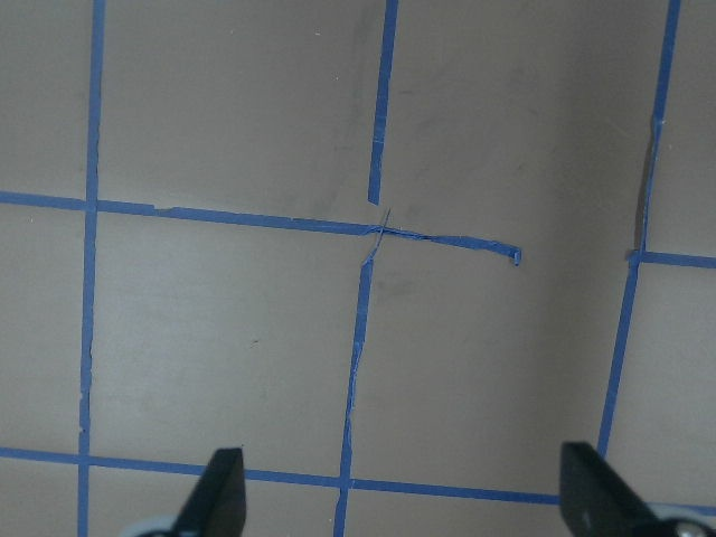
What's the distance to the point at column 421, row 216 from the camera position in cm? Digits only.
45.3

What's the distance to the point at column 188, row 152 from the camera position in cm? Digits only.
44.5

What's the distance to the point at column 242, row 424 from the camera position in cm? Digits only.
47.6

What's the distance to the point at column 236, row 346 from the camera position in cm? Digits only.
46.6

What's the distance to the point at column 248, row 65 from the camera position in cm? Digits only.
43.6

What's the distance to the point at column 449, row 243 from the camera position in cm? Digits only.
45.6

